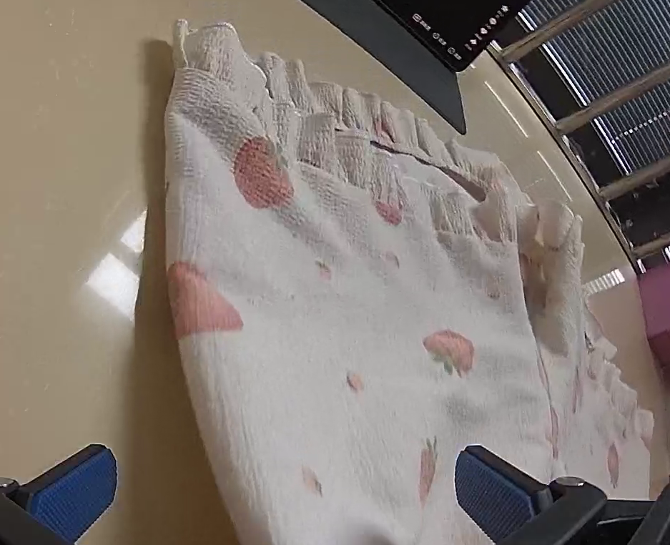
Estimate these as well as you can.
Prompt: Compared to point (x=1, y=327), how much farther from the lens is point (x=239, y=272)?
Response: 0.055m.

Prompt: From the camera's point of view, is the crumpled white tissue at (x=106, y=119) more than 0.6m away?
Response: No crumpled white tissue in this image.

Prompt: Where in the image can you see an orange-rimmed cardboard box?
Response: Orange-rimmed cardboard box not visible.

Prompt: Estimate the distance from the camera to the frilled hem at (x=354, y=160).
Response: 0.280m.

